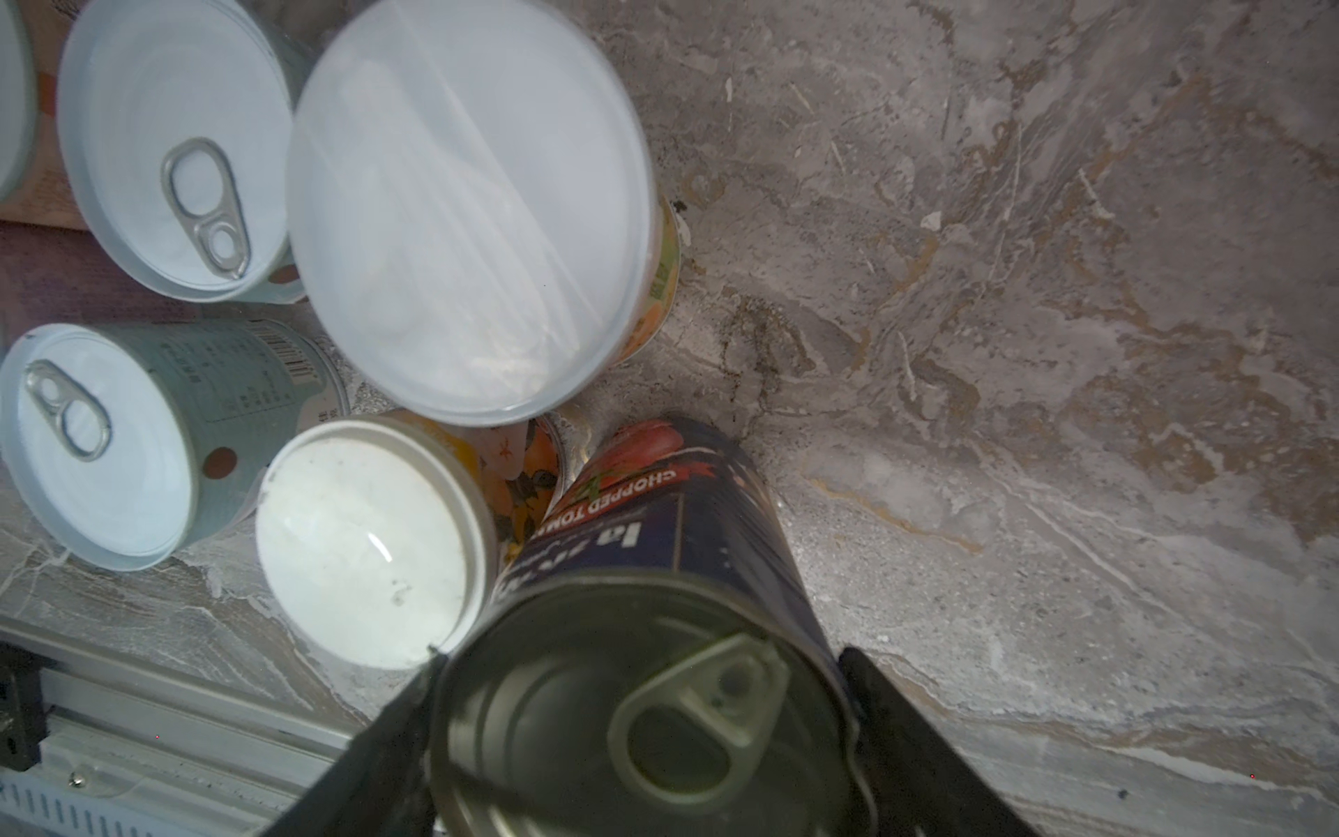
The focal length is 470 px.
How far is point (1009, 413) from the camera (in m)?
0.157
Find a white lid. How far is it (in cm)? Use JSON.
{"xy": [471, 190], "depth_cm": 8.7}
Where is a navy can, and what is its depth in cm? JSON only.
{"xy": [644, 704], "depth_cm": 7.3}
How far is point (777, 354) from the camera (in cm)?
16.6
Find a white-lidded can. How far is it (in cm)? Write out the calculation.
Location: (146, 416)
Edge pixels: (172, 325), (176, 549)
Size in pixels = sqrt((176 - 172)^2 + (549 - 325)^2) = 224 px
Real size: about 6.8 cm
Depth = focal length * real size / size in pixels = 470 * 6.8 / 224 = 14.3 cm
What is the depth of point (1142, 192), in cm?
14.0
